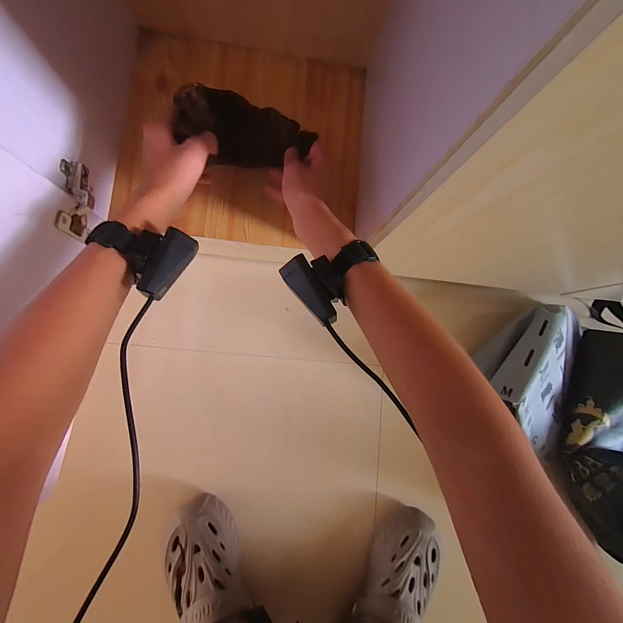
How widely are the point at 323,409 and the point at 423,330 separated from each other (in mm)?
462

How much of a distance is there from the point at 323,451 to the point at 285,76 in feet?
2.287

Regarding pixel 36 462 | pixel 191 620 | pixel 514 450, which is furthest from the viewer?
pixel 191 620

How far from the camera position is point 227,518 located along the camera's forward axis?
49.2 centimetres

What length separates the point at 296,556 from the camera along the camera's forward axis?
550mm

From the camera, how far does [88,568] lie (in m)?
0.425

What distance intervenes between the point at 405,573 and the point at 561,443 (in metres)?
0.349

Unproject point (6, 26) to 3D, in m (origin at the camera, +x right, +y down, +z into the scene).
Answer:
(-0.268, -0.251, 0.267)

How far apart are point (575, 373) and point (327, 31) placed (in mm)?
716

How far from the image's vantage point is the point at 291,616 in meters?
0.506

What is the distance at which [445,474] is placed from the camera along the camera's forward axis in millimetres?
209

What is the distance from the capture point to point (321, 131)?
19.76 inches

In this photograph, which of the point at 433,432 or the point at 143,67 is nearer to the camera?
the point at 433,432

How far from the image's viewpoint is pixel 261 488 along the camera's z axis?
0.590 metres

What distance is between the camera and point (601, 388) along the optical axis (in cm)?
53.1

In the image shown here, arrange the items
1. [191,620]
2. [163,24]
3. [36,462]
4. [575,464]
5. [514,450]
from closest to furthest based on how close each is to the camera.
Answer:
1. [514,450]
2. [36,462]
3. [191,620]
4. [163,24]
5. [575,464]

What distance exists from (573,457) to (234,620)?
1.965ft

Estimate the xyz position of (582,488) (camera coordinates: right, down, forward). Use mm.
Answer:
(453, 296, 506)

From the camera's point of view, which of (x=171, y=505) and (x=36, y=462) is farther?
(x=171, y=505)

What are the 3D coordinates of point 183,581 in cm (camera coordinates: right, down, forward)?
(-18.9, 39.9, 44.8)

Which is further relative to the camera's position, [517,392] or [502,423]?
[517,392]

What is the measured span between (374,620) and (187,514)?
1.054ft

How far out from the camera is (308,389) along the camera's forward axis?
0.660 meters
